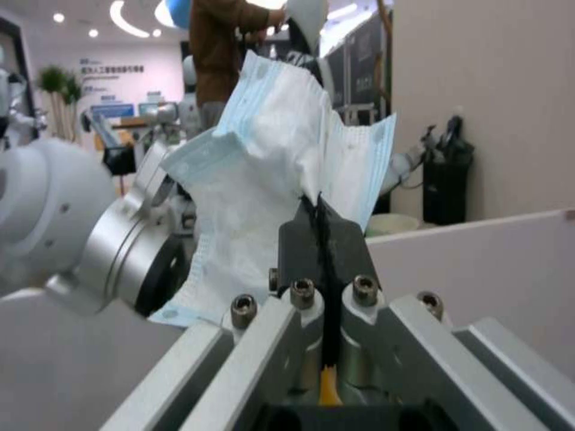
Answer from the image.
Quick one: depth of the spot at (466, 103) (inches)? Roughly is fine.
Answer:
49 inches
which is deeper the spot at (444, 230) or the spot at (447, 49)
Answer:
the spot at (447, 49)
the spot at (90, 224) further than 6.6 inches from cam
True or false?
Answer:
true
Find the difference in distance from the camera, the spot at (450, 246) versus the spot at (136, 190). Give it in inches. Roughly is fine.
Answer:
15 inches
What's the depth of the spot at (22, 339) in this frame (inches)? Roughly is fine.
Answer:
20 inches
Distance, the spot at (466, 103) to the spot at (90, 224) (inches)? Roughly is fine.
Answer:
56 inches
